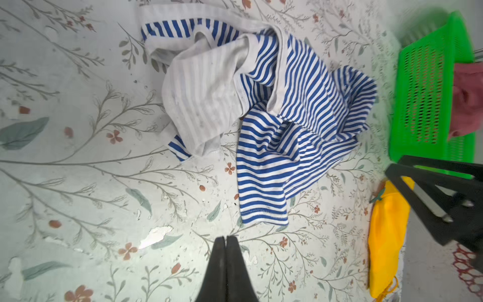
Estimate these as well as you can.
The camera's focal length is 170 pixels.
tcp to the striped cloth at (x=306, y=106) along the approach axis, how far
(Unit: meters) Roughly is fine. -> 0.17
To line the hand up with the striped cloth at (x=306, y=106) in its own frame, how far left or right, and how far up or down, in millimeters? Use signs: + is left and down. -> -105, -33
